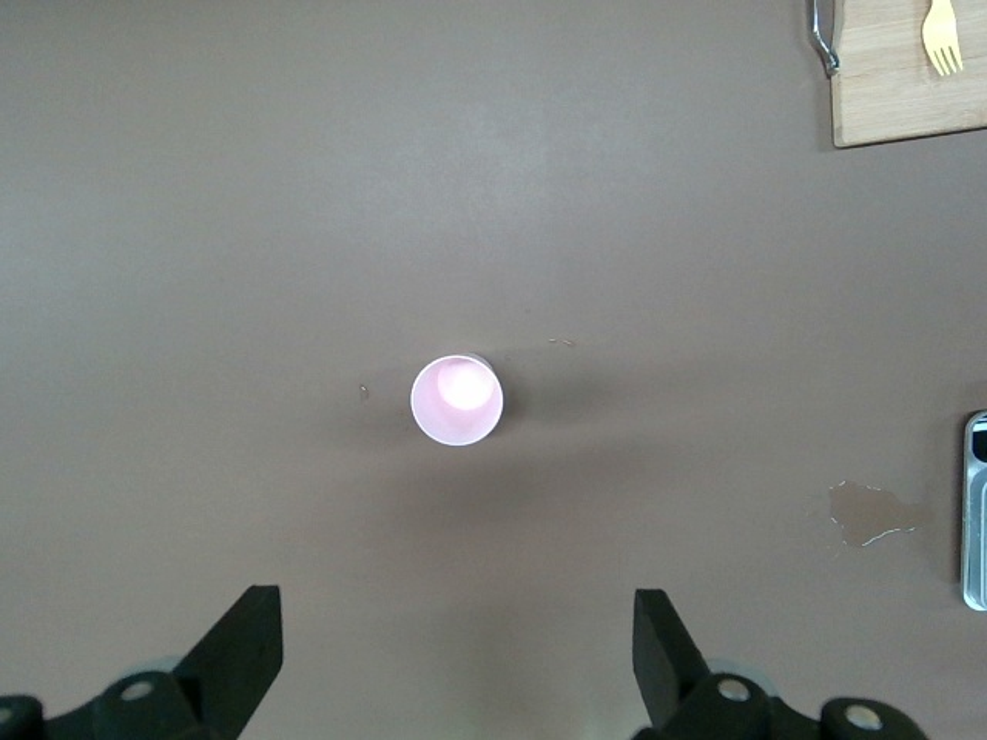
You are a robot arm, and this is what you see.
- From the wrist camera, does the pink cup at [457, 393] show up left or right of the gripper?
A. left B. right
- A. left
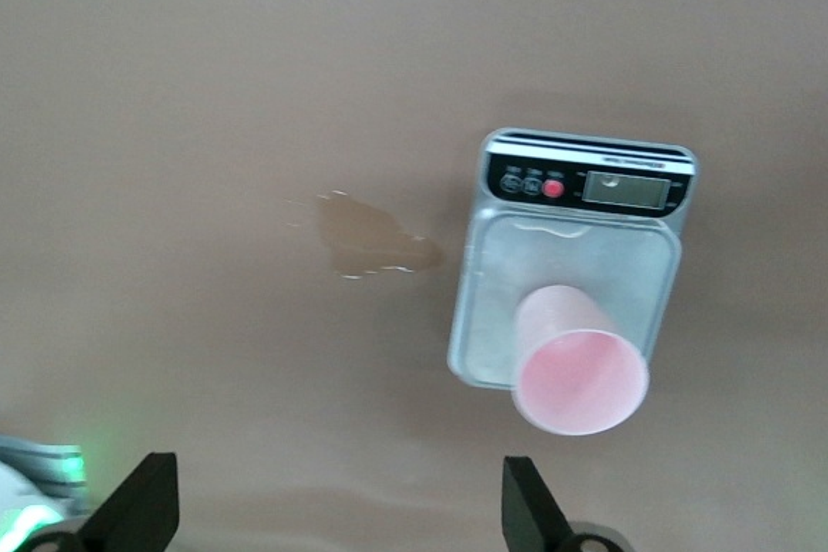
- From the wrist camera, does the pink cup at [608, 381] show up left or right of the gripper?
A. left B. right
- B. right
